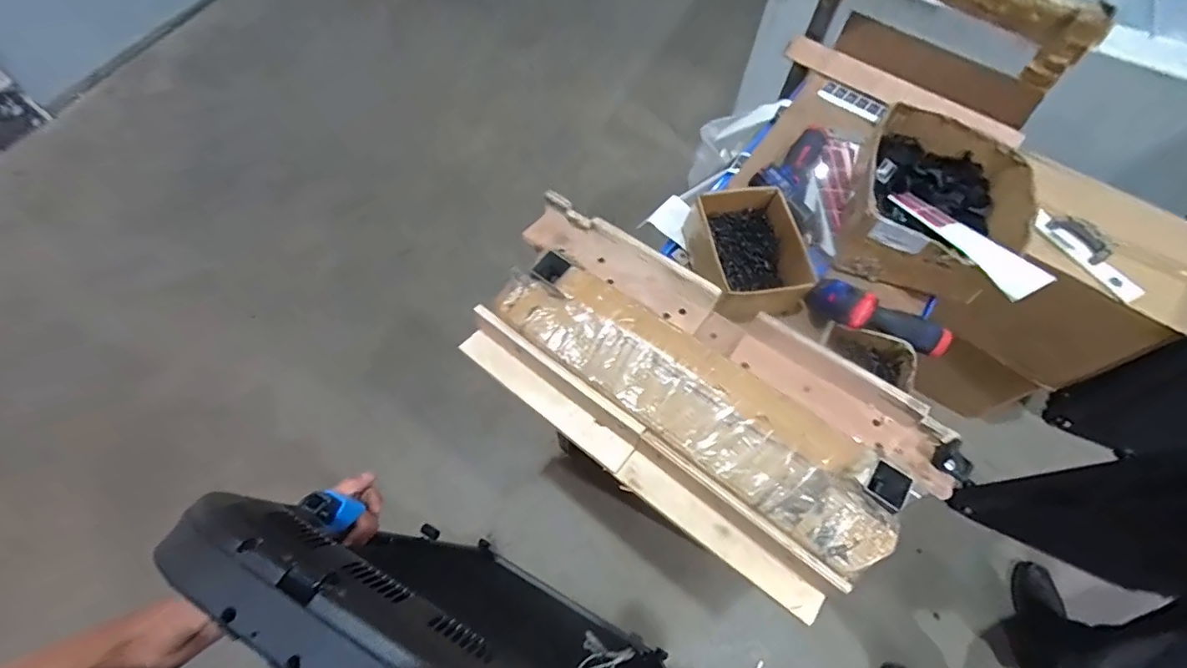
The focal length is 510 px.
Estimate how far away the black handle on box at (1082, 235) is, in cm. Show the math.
Edges: (1054, 216), (1107, 259)
True size ≈ 13.5 cm
Size in the image = √((1107 - 1054)² + (259 - 216)²) = 68 px
Distance = focal length × true size / size in the image = 510 × 13.5 / 68 = 101.2 cm
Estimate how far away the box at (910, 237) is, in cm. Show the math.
Edges: (852, 182), (1030, 230)
True size ≈ 32.4 cm
Size in the image = √((1030 - 852)² + (230 - 182)²) = 184 px
Distance = focal length × true size / size in the image = 510 × 32.4 / 184 = 89.8 cm
